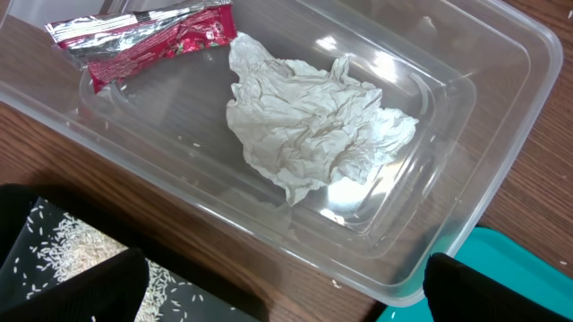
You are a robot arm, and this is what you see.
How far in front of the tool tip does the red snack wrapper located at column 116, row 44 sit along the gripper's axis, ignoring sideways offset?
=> 6.4 inches or so.
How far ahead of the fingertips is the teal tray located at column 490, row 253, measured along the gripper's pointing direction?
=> The teal tray located at column 490, row 253 is 5.5 inches ahead.
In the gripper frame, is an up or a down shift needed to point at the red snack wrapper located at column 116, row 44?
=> It's up.
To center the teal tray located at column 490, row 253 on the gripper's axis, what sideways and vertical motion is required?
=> The gripper should go 7.7 inches to the right and 5.1 inches down.
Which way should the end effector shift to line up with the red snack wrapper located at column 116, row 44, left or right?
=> Easy: left.
